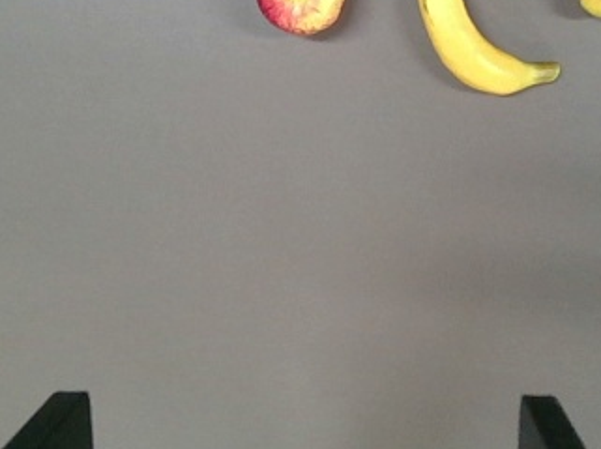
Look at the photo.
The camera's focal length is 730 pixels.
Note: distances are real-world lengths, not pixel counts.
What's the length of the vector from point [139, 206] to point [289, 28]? 226 millimetres
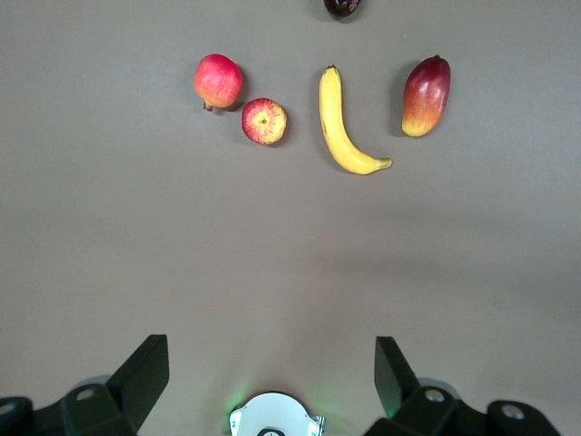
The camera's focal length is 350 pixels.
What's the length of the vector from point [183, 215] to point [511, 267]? 613 millimetres
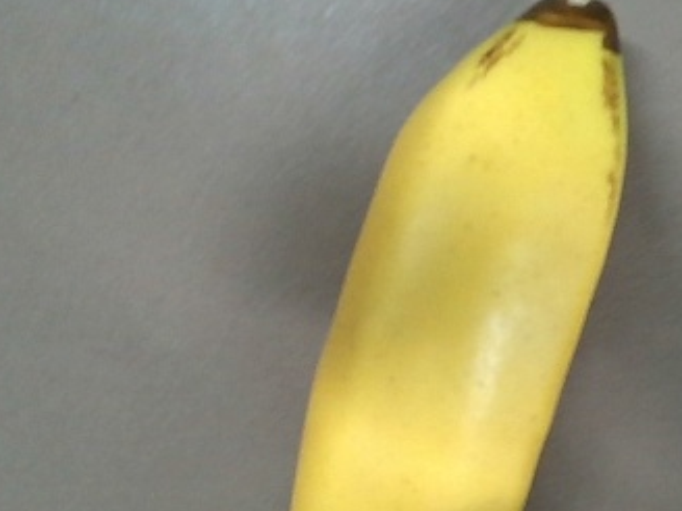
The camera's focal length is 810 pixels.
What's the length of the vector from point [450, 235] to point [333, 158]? 43 millimetres
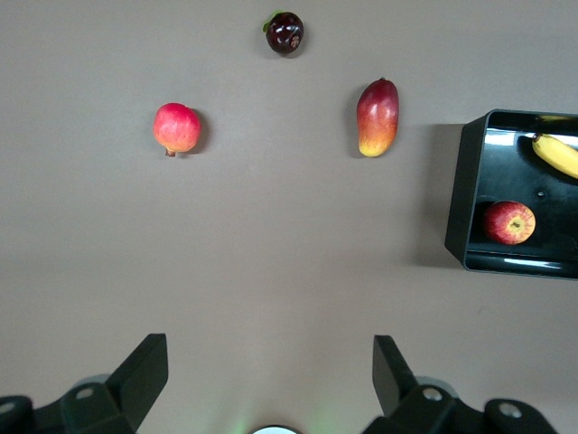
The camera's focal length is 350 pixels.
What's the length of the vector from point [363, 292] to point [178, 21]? 579 millimetres
